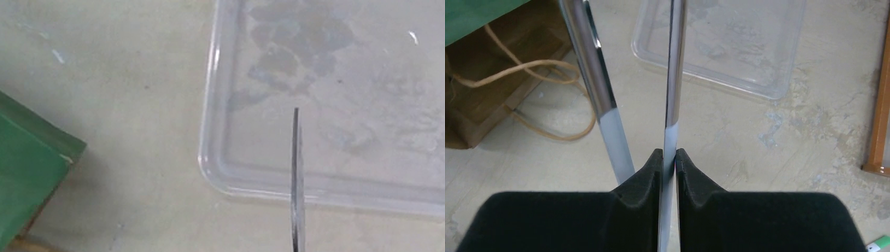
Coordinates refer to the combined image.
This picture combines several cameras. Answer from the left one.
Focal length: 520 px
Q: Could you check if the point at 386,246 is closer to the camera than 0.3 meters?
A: no
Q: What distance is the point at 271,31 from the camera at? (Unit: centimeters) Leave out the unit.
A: 38.0
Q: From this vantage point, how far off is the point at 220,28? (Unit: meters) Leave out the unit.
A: 0.370
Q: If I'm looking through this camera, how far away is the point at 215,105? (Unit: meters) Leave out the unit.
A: 0.366
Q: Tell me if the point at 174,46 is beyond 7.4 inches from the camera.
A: yes
